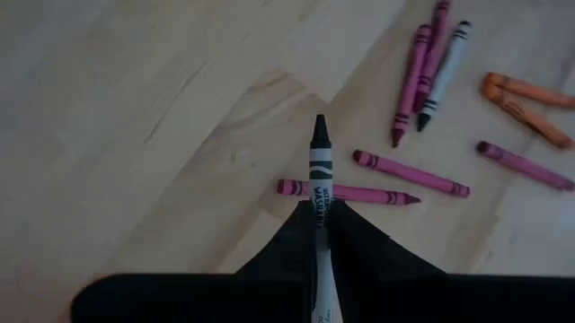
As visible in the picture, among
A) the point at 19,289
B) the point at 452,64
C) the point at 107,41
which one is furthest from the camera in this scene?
the point at 452,64

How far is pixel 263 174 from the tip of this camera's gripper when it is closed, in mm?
72

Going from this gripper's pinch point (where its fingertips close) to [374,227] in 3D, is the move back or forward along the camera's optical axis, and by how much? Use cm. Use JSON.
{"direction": "back", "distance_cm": 2.8}

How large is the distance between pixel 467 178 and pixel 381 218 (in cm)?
7.1

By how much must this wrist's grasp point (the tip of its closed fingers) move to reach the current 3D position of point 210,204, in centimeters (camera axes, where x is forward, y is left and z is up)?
(5.8, 5.6, -0.5)

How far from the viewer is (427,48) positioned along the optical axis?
204 millimetres

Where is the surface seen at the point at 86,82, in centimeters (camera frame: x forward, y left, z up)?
(16.3, 11.4, 4.6)

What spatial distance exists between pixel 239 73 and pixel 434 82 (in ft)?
0.436

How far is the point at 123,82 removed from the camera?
6.55 inches

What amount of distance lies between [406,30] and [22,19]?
0.773 ft

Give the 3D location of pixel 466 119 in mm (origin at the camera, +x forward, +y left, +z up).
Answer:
(206, -126, 31)

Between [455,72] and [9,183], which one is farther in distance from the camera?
[455,72]

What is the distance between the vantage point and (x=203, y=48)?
0.178 meters

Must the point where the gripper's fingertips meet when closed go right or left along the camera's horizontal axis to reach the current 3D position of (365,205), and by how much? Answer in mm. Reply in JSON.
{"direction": "right", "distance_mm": 37}

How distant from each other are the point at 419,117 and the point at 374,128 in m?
0.033

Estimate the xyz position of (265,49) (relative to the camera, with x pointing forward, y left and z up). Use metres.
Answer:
(0.185, 0.015, 0.072)

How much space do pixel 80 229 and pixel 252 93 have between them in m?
0.120

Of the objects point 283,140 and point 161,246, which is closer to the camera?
point 161,246

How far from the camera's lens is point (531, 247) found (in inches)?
7.98

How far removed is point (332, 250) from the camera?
92 mm

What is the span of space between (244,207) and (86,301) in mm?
135

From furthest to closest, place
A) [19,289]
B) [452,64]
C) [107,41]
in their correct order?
[452,64] → [107,41] → [19,289]

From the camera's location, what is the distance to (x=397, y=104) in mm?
197

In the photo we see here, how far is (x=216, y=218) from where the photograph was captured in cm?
16.7

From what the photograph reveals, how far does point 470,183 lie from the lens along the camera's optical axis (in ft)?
0.657

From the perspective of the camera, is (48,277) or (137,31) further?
(137,31)

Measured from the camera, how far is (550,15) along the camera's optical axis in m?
0.233
